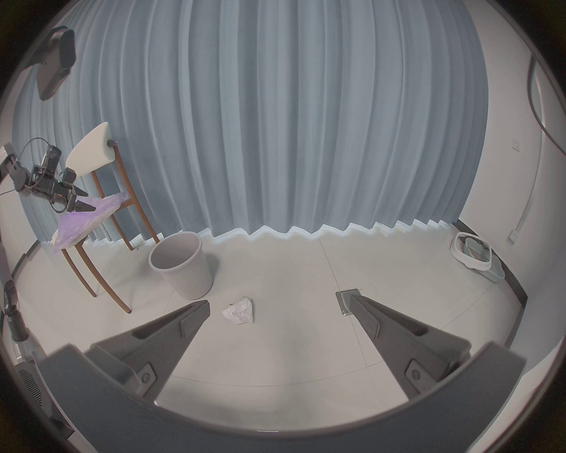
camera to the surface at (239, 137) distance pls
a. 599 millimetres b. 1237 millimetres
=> a
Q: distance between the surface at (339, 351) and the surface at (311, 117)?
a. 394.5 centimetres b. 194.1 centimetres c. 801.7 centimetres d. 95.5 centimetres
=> d
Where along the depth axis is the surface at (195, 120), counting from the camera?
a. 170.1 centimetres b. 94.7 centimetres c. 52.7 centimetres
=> c
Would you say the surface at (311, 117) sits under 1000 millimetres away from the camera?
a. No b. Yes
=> b
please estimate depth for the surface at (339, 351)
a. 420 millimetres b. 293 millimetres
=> a
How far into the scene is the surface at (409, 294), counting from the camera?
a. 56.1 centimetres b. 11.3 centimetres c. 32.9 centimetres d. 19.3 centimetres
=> a
